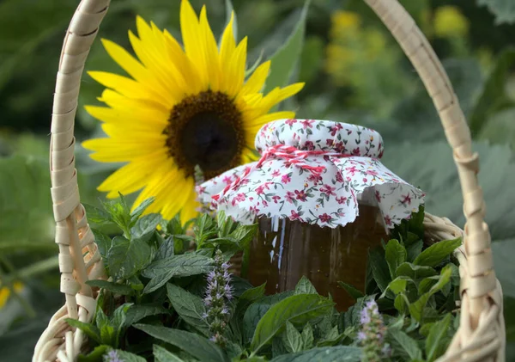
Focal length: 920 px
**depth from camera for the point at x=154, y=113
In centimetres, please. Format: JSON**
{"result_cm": 61.2}

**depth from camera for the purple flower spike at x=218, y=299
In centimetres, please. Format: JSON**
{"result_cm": 48.3}

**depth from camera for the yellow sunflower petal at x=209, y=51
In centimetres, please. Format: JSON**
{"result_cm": 60.3}

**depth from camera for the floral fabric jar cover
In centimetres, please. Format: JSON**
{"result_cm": 52.3}

